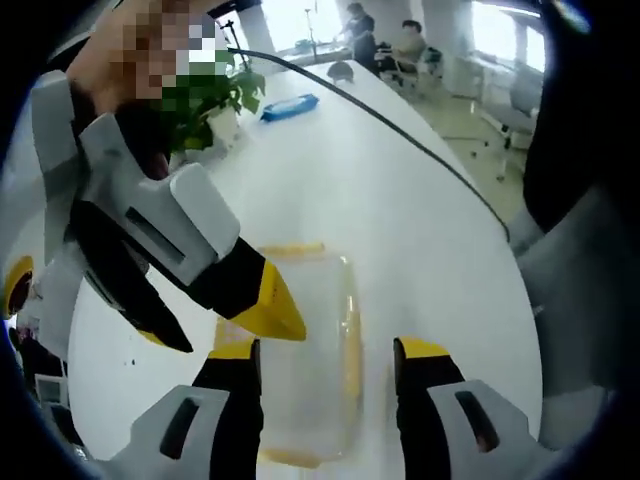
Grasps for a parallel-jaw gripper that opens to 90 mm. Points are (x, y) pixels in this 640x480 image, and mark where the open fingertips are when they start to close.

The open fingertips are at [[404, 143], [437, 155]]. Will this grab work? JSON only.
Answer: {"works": true}

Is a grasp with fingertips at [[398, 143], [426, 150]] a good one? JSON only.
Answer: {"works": true}

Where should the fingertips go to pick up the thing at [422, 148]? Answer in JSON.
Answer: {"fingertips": [[407, 144], [437, 154]]}

